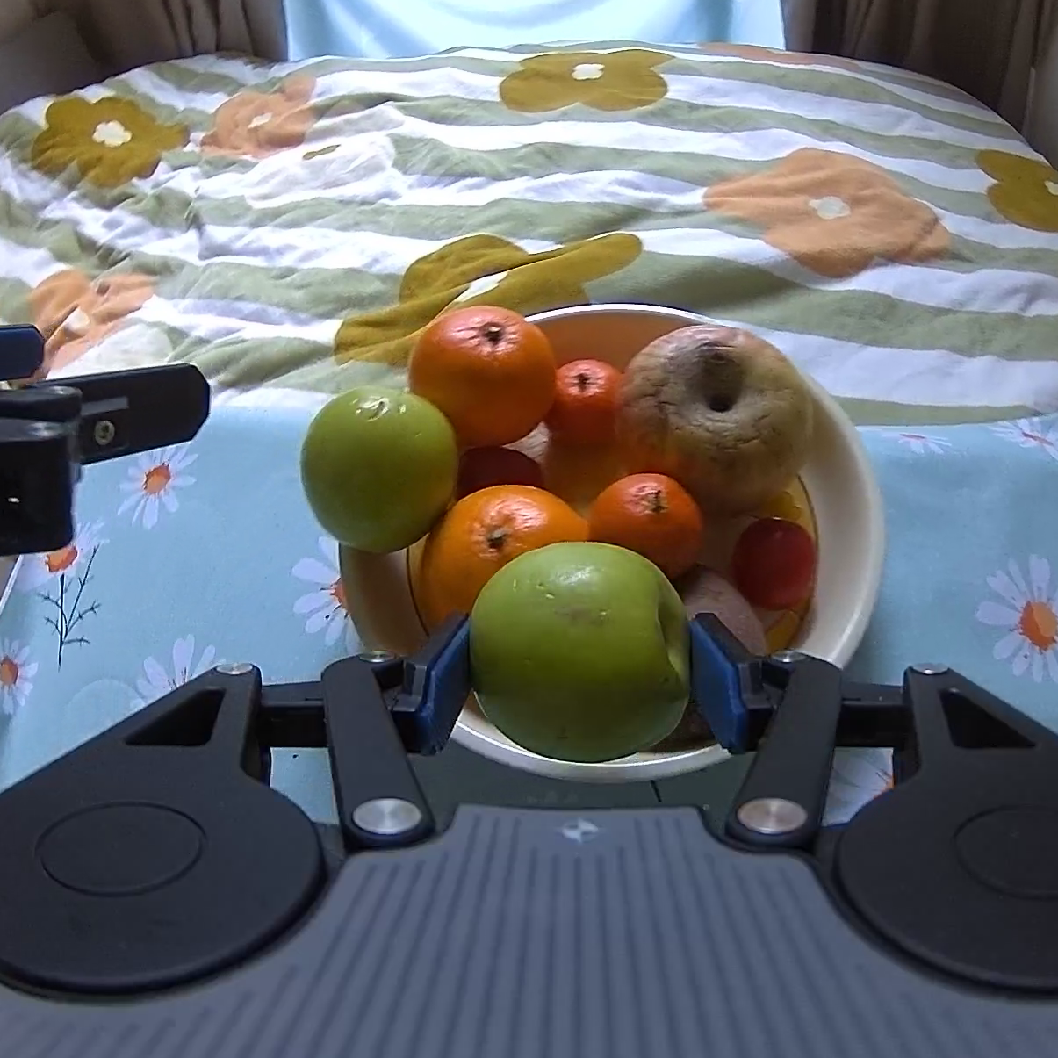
> Would it be wrong to call the wrinkled brown apple located at (712,405) the smaller one compared with the small red fruit located at (776,555)?
Yes.
> If the arm swaps the places of the orange located at (478,361) and the wrinkled brown apple located at (712,405), which way does the orange located at (478,361) travel in the image, left or right?
Right.
> Which side border of the image, right or left, has less space between it and the small red fruit located at (776,555)?
Right.
> With col = int(2 * x / width), which index would the wrinkled brown apple located at (712,405) get, column 1 or column 0?
Column 1.
> If a slot were just wide enough for the small red fruit located at (776,555) to pass through, could the wrinkled brown apple located at (712,405) pass through it too?
No.
